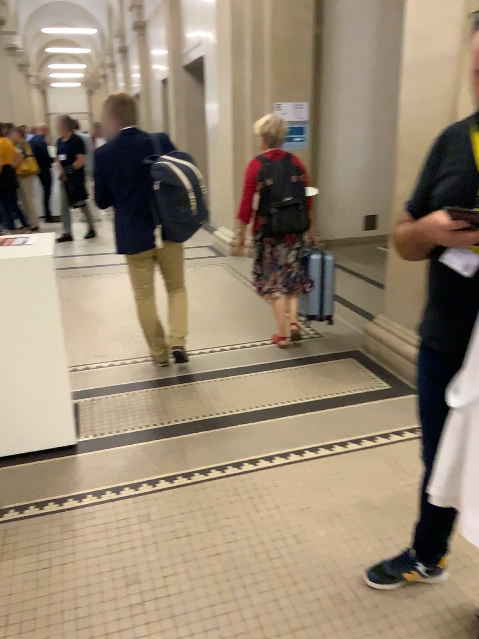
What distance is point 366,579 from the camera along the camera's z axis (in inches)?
73.5

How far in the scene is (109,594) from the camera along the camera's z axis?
1831mm

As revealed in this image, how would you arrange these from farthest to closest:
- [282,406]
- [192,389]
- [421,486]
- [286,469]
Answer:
[192,389], [282,406], [286,469], [421,486]

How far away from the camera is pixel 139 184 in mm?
3131

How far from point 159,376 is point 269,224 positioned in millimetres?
1219

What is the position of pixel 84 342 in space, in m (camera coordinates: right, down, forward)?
(-1.17, 0.18, 4.02)

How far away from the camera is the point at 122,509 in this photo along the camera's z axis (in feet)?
7.41

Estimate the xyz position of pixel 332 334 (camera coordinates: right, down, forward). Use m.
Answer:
(0.70, 0.13, 4.11)

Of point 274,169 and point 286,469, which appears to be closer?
point 286,469

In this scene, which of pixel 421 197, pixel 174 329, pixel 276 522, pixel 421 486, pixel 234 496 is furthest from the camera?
pixel 174 329

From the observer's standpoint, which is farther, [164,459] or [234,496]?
[164,459]

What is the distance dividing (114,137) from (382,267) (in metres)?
2.42

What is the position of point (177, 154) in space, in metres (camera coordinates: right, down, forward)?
(-0.37, -0.95, 3.09)

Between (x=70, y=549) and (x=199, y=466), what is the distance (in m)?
0.69

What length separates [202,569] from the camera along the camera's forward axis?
1930mm

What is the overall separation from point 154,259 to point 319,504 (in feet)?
6.11

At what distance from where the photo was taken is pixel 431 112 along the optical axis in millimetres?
2959

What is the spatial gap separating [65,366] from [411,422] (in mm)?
1819

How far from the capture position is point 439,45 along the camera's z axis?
2.86 metres

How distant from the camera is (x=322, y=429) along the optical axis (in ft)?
9.27

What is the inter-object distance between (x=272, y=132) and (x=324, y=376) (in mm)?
1637

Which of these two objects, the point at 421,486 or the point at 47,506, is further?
the point at 47,506

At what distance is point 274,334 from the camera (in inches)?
158
